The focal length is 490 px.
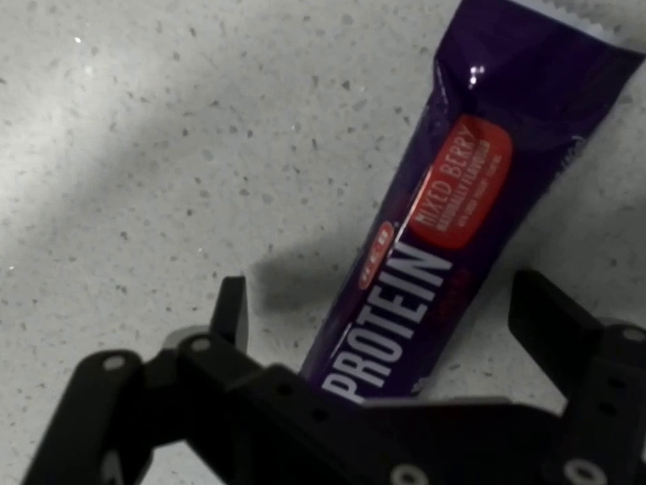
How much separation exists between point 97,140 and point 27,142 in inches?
0.95

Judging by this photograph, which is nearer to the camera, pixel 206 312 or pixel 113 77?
pixel 113 77

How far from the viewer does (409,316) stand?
14.8 cm

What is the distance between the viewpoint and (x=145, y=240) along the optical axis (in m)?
0.163

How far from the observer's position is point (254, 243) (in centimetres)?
16.2

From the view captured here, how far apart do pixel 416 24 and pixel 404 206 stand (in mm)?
50

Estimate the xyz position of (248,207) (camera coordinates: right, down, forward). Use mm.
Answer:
(-24, -11, 158)

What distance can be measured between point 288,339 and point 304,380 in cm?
8.3

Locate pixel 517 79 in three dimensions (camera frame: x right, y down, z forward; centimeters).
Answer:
(4.8, -4.0, 12.5)

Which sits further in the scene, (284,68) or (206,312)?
(206,312)

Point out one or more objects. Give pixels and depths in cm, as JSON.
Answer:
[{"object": "bar", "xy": [463, 209], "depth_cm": 13.6}, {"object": "table", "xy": [53, 236], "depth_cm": 16.4}]

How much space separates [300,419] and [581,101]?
10.5cm

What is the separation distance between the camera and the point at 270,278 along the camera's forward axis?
16.7 centimetres

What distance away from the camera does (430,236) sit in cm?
13.9

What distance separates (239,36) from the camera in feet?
0.460

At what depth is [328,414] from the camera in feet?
0.273

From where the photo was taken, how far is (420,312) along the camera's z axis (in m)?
0.147
